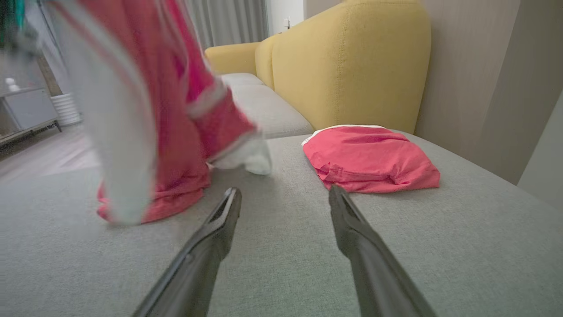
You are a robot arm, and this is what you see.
Point <304, 206> and point <60, 197>: distance? (in m)

0.392 meters.

Say whether point <205, 25> is located less than 7.8 meters from the camera that shot this.

Yes.

Need the farther of point <60, 197> and point <45, 138> from the camera.

Point <45, 138>.

How far back from the lens is point <426, 53>? (in m)

0.593 meters.

What depth does the camera see point <287, 71> at? (in m)

1.117 meters.

Can you see whether point <304, 206> or point <281, 294> is farther from the camera?

Point <304, 206>.

how far away is point <45, 138> from point <205, 25>
(in m)

2.465 meters.

